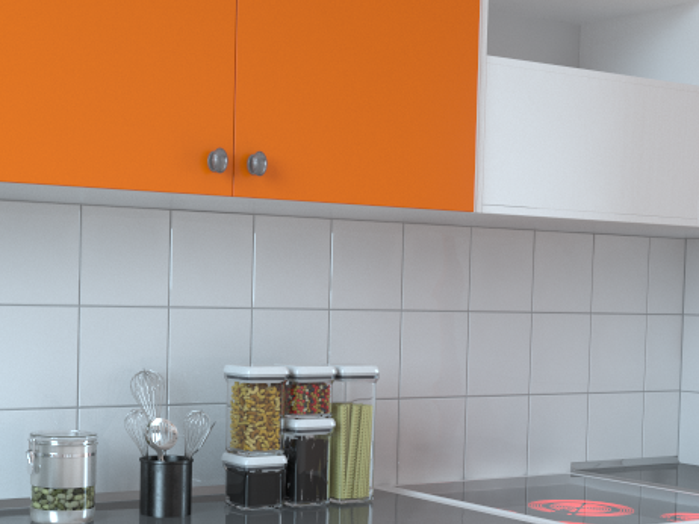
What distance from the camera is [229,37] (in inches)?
86.4

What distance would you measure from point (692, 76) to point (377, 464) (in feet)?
3.41

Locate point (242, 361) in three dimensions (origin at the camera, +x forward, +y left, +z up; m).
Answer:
(2.63, 0.21, -0.19)

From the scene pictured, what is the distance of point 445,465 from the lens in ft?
9.62

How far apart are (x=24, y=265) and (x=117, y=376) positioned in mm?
274

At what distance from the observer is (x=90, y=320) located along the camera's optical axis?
2431 millimetres

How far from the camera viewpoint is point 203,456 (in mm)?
2568

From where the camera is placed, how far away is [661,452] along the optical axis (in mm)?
3336

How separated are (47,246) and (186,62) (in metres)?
0.47

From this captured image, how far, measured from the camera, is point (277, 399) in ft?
7.95

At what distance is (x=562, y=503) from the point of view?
2616mm

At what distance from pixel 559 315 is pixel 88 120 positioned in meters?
1.44

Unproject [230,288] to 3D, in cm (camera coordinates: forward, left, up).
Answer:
(261, 23, -5)

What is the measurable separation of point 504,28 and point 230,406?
1.13 m

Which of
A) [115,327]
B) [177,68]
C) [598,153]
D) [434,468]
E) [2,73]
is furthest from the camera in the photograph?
[434,468]

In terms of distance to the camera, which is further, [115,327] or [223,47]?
[115,327]

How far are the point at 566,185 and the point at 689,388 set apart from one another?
0.92 meters

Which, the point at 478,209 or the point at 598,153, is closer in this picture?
the point at 478,209

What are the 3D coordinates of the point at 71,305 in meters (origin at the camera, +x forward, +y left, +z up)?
(2.41, 0.51, -0.08)

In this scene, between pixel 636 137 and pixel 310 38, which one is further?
pixel 636 137

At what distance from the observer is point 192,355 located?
256 centimetres

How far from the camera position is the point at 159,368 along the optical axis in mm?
2515

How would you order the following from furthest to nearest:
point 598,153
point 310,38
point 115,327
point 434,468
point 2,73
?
point 434,468, point 598,153, point 115,327, point 310,38, point 2,73
